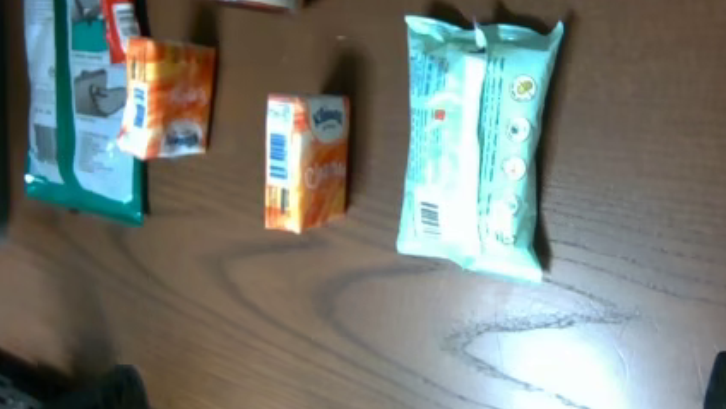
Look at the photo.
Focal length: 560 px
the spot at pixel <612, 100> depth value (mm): 256
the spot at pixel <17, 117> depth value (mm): 521
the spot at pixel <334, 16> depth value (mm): 331
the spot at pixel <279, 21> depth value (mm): 353
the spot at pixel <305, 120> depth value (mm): 294
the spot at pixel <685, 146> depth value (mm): 243
